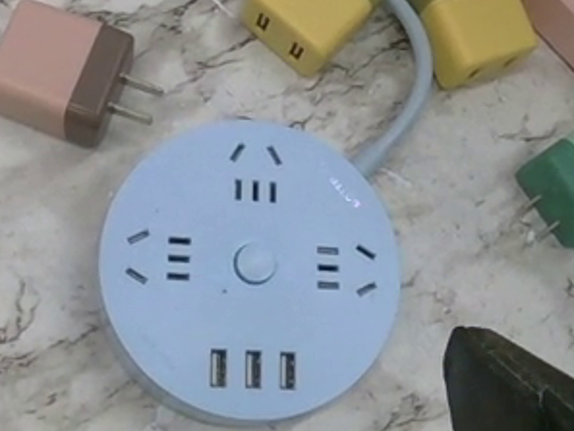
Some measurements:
Measured from the camera, point (x=304, y=116) is 13.6 inches away.
Looking through the camera, point (x=404, y=316) is about 13.0 inches away.
The vector from point (x=39, y=196) to point (x=236, y=426) has a length of 4.4 inches.
